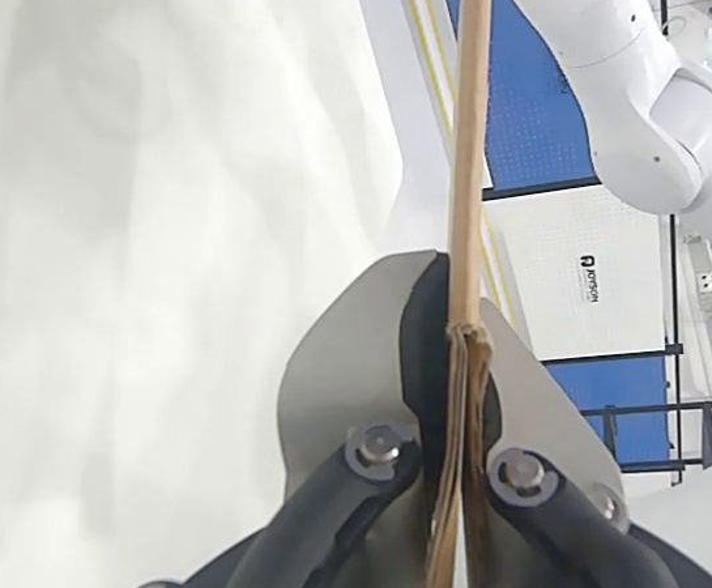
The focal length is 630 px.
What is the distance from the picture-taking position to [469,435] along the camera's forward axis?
0.341 ft

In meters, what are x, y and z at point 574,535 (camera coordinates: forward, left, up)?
(0.077, -0.028, -0.031)

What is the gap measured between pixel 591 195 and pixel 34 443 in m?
3.26

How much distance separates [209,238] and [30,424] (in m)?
0.16

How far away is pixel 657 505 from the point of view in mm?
465

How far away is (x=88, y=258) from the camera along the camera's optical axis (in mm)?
305

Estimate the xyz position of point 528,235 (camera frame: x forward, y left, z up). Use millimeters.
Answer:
(3438, -965, 328)

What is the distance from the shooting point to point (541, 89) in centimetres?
288.4

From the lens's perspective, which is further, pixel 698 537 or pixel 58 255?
pixel 698 537

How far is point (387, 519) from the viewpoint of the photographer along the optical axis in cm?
8.6

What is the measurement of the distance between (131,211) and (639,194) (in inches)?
14.24

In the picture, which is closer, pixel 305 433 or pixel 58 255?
pixel 305 433

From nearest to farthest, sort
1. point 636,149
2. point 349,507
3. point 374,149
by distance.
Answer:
point 349,507 → point 636,149 → point 374,149

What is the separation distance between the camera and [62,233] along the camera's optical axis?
0.29m

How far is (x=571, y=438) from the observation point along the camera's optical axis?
0.305 feet

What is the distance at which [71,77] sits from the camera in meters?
0.30

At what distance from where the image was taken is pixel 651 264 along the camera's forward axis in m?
3.27

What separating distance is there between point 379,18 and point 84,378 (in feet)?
7.92

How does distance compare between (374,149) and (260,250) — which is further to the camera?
(374,149)

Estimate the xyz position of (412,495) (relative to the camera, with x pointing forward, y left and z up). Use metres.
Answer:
(0.089, -0.008, -0.029)

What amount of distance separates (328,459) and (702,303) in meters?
5.53

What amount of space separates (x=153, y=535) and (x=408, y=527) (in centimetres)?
27.1

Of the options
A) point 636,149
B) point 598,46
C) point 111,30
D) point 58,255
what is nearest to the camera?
point 58,255
